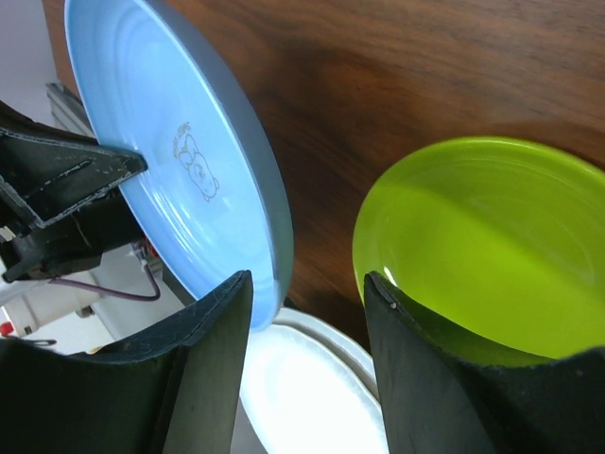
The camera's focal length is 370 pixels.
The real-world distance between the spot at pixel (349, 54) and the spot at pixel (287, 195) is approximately 11.2 cm.
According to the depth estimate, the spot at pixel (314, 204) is 26.7 cm from the camera.
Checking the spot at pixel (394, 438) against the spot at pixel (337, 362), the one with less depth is the spot at pixel (394, 438).
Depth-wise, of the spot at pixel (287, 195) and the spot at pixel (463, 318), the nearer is the spot at pixel (463, 318).
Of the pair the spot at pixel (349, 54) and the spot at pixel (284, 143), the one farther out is the spot at pixel (284, 143).
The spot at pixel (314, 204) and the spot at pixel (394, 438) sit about 18.8 cm from each other.
